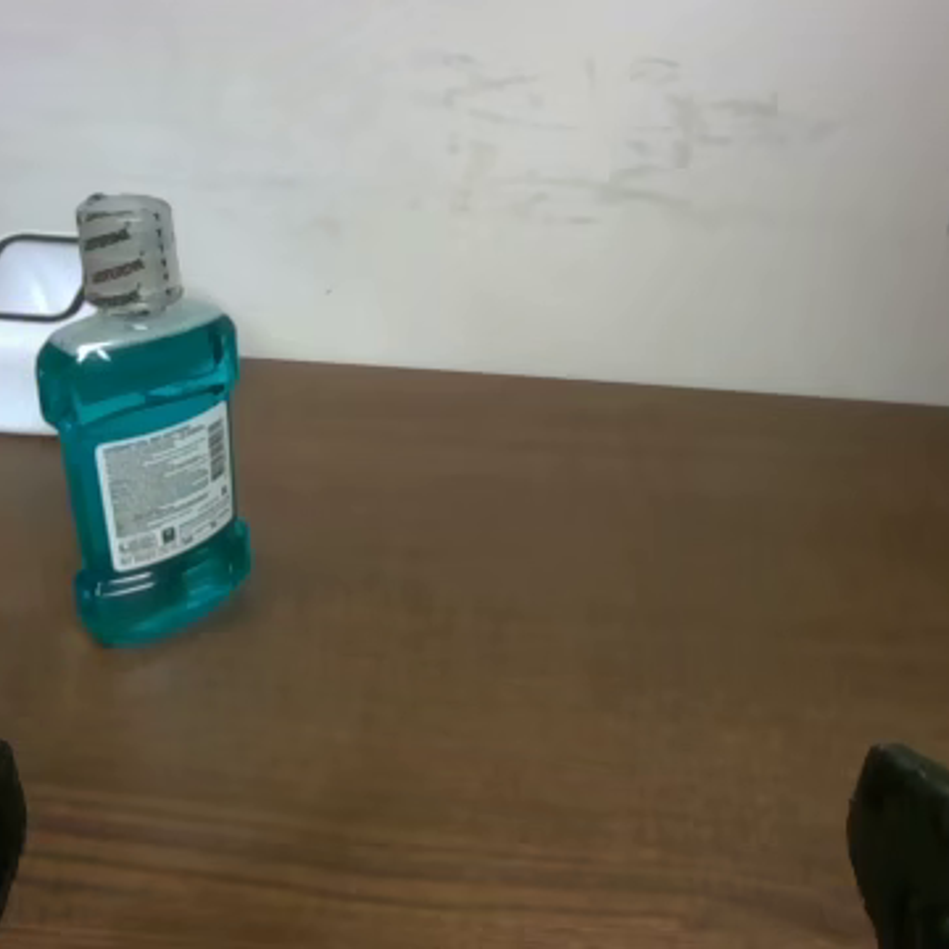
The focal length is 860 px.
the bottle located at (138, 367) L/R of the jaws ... left
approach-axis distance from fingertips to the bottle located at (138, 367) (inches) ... 9
